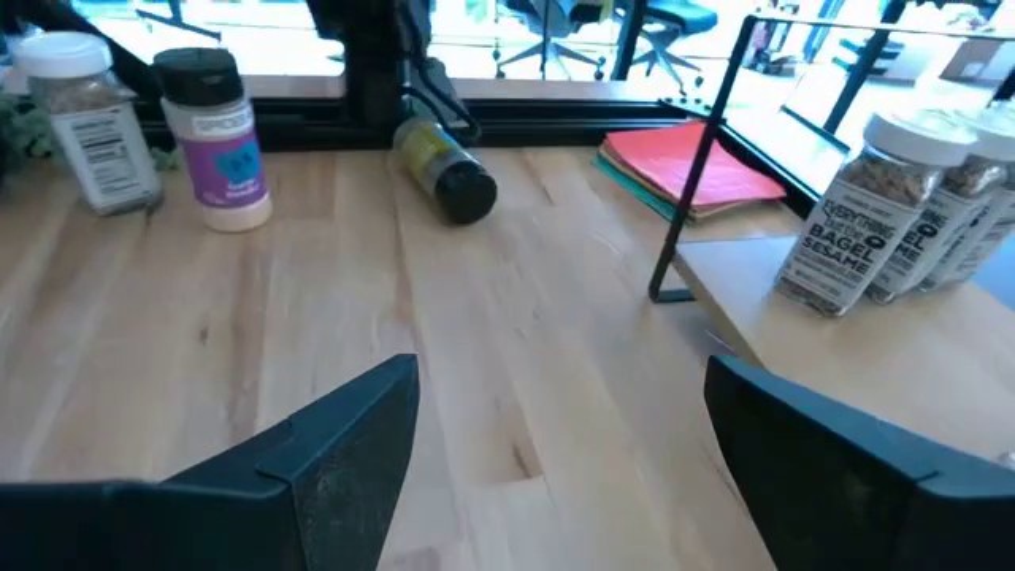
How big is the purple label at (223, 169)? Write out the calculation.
Real size ≈ 4.4 cm
Opposite edges: (218, 142), (231, 207)
Apparent size = √((231 − 218)² + (207 − 142)²) = 66 px
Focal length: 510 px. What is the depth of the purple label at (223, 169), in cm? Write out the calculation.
Depth = focal length × real size / apparent size = 510 × 4.4 / 66 = 34.0 cm
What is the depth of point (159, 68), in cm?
29.1
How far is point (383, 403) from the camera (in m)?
0.084
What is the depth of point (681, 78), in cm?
306.5
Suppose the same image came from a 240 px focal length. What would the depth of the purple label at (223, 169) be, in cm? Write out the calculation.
Depth = focal length × real size / apparent size = 240 × 4.4 / 66 = 16.0 cm
